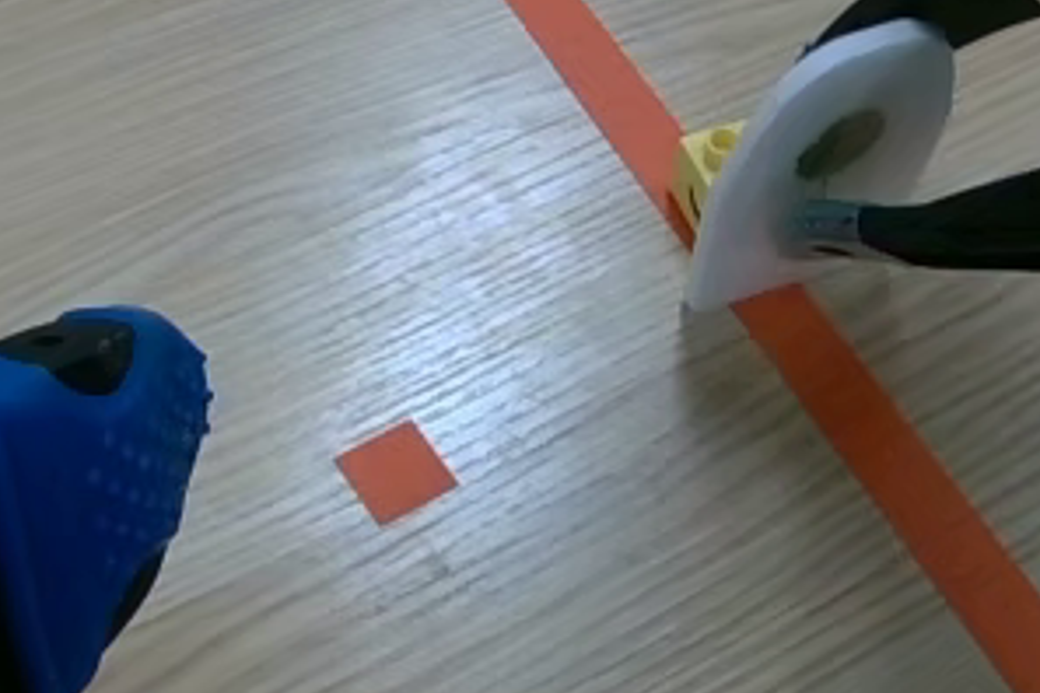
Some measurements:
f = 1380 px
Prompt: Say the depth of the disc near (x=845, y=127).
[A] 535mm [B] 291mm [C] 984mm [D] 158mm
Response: B

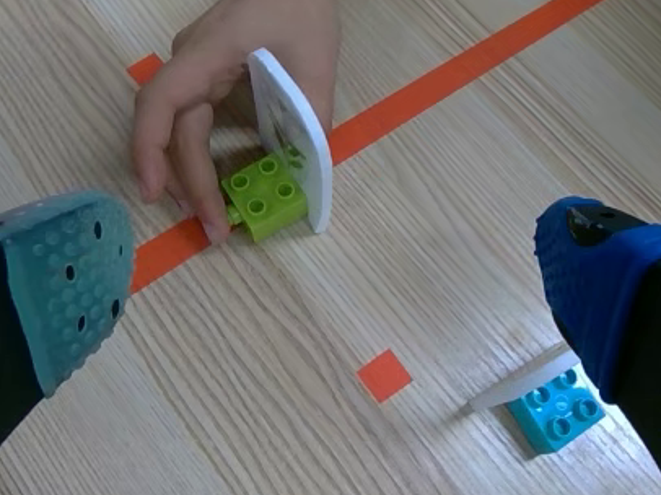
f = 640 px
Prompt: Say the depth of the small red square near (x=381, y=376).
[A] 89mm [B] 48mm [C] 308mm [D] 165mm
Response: C

